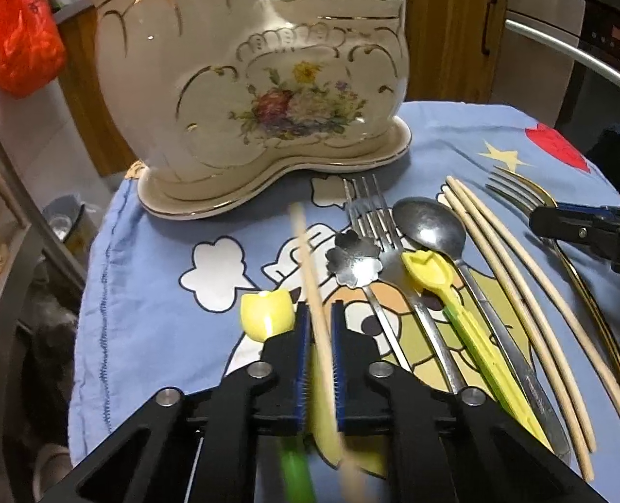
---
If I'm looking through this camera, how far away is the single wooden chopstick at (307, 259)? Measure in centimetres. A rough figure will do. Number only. 15
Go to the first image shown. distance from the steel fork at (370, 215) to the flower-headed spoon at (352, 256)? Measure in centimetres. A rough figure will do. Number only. 3
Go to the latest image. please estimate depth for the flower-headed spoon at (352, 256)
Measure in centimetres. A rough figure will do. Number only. 15
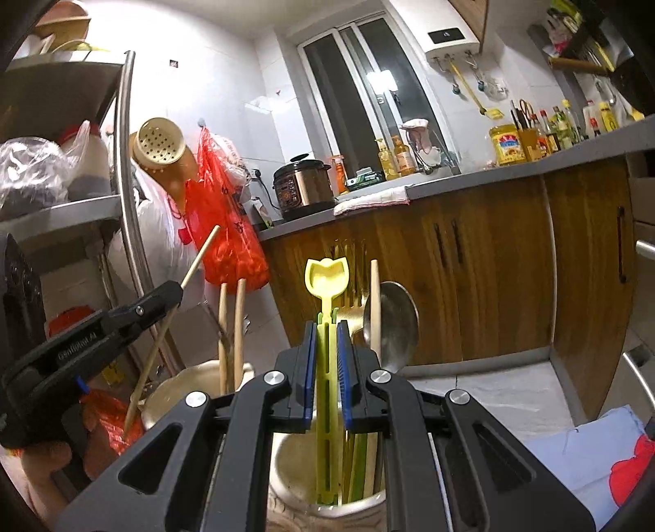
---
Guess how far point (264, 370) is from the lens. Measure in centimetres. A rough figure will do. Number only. 102
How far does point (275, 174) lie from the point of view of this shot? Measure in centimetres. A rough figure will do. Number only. 111
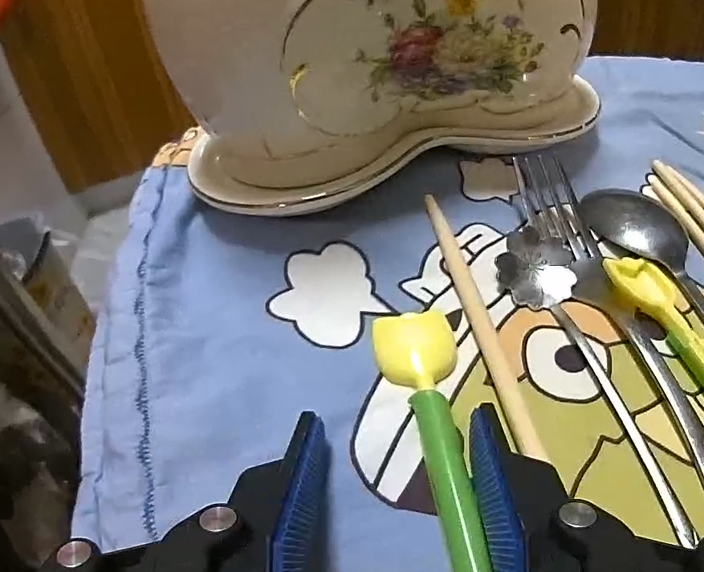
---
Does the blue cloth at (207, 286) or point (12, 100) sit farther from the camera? point (12, 100)
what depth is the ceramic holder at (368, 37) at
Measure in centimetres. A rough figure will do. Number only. 14
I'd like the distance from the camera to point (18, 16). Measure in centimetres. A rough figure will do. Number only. 74
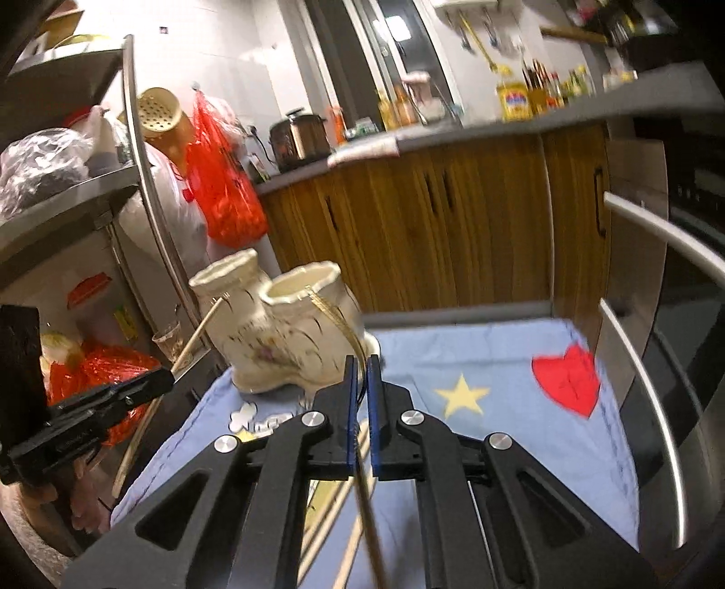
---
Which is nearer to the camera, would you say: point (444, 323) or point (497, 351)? point (497, 351)
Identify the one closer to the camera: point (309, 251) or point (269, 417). point (269, 417)
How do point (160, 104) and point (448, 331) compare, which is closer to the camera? point (448, 331)
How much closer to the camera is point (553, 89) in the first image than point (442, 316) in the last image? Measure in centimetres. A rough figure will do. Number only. 80
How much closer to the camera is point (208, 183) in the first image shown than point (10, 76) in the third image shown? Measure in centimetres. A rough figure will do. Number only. 67
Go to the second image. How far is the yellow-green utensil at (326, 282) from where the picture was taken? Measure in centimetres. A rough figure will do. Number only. 15
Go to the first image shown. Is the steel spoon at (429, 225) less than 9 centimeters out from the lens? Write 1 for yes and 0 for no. 0
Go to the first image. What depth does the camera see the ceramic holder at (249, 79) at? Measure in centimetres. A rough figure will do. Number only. 11
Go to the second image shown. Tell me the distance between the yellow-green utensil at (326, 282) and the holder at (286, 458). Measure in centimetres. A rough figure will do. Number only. 11
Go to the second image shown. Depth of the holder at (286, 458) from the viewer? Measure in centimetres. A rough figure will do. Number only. 11
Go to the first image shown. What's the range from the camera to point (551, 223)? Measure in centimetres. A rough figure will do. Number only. 13
